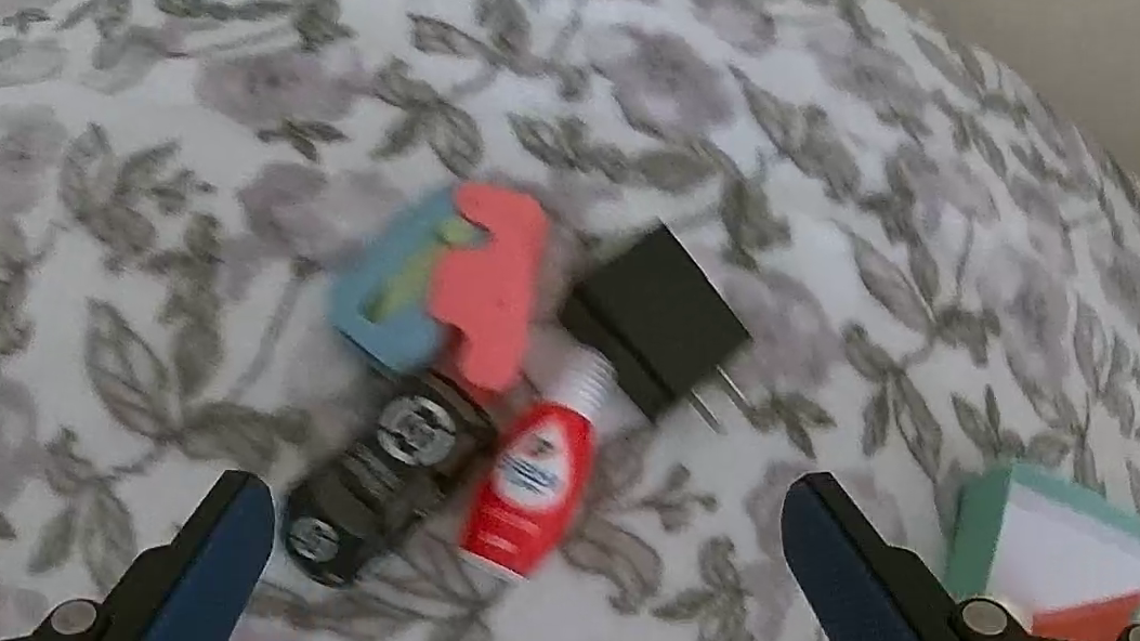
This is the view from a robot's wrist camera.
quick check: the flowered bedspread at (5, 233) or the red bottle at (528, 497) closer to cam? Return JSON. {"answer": "red bottle"}
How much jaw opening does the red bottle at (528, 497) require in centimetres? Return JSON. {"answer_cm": 2.6}
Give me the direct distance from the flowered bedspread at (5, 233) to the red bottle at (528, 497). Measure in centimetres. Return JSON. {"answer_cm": 22.5}
